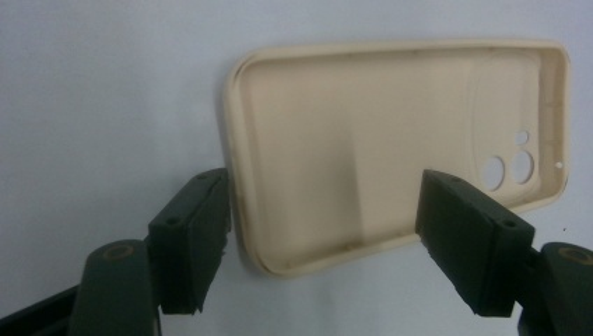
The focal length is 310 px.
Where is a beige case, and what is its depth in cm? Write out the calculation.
Location: (353, 115)
Edge pixels: (394, 43), (407, 241)
Size in pixels = sqrt((407 - 394)^2 + (241 - 43)^2) = 198 px
Real size ≈ 8.5 cm
Depth = focal length * real size / size in pixels = 310 * 8.5 / 198 = 13.3 cm
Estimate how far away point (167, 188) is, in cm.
10.4
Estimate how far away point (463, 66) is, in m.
0.140
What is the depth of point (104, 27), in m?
0.093
